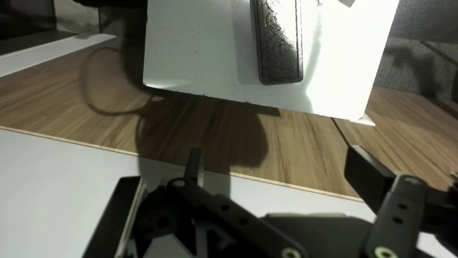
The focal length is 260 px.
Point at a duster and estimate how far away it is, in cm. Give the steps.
Position in the image: (279, 50)
Opposite edges: (256, 42), (301, 40)
Span in the image = √((301 - 256)² + (42 - 40)²) = 45 px
Physical span ≈ 5.2 cm
Distance = focal length × physical span / span in the image = 260 × 5.2 / 45 = 30.0 cm
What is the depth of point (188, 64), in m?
0.351
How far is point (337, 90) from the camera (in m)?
0.343
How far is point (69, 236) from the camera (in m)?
0.336
